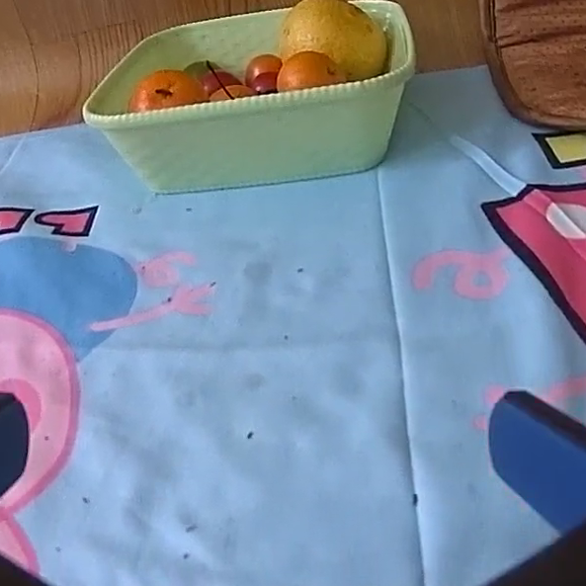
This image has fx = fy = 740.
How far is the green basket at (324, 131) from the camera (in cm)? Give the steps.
True size ≈ 15.9 cm
Edges: (85, 120), (407, 79)
Apparent size = sqrt((407 - 85)^2 + (120 - 79)^2) = 325 px
Distance from the camera = focal length * true size / apparent size = 740 * 15.9 / 325 = 36.2 cm
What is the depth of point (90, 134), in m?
0.475
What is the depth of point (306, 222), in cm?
33.8
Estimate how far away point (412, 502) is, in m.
0.205
